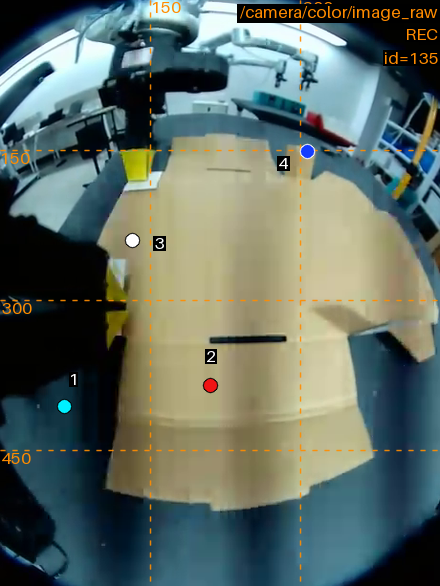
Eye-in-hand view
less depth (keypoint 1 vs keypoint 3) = keypoint 1
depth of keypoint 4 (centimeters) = 17.2
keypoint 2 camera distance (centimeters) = 9.2
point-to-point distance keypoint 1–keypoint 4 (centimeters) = 31.0
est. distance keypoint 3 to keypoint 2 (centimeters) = 11.0
